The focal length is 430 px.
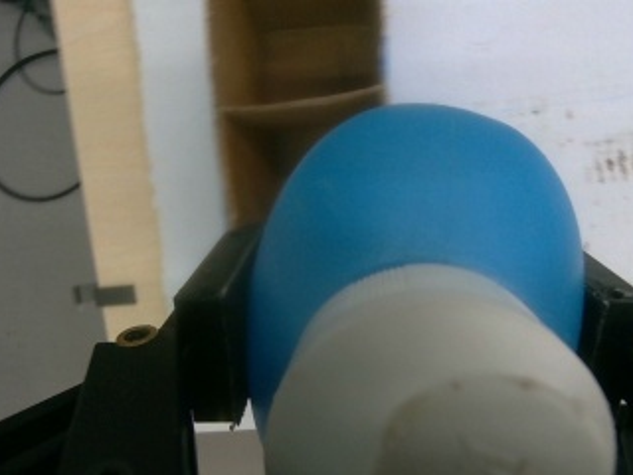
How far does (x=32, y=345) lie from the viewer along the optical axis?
124.4 centimetres

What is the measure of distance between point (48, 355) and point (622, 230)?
1384mm

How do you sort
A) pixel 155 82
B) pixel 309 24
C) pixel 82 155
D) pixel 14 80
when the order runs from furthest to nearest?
pixel 14 80 → pixel 82 155 → pixel 155 82 → pixel 309 24

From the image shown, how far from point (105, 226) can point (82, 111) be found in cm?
11.8

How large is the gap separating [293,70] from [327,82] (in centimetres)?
3.3

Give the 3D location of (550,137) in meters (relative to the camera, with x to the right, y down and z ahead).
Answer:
(0.218, -0.093, 0.383)

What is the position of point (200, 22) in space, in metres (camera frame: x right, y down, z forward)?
(-0.108, -0.202, 0.411)

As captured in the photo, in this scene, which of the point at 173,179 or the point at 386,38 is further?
the point at 173,179

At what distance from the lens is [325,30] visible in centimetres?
38.7

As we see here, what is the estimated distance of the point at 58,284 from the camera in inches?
47.84

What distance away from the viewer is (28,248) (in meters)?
1.21

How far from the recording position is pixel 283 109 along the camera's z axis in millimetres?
251

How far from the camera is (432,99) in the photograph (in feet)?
1.28

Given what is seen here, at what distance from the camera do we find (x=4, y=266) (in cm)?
122.5

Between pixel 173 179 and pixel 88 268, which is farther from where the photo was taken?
pixel 88 268

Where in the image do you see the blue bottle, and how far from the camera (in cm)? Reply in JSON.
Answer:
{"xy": [422, 218], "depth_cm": 7.2}

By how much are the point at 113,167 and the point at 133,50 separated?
11.6 cm

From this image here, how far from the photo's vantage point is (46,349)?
1242mm
